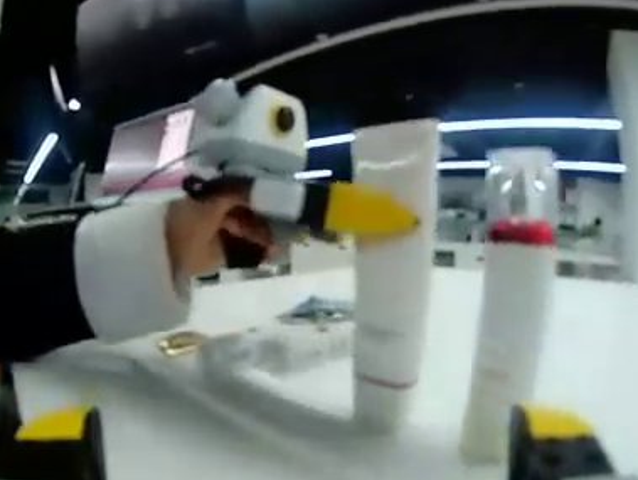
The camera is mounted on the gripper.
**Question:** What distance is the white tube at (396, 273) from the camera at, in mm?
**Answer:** 190

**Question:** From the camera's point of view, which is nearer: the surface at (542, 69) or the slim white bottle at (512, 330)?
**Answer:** slim white bottle at (512, 330)

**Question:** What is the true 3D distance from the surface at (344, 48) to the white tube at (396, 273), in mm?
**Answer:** 3890

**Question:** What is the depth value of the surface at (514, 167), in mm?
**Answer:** 160

